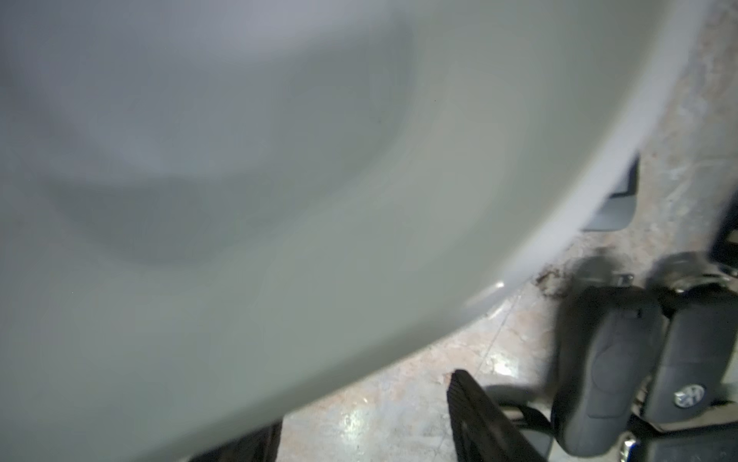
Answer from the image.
TCP advance needed to reach the black car key seen at (x=613, y=321) (m) ... 0.01
the black car key seen at (x=613, y=321) lateral offset from the jaws (m; positive means right) ... 0.10
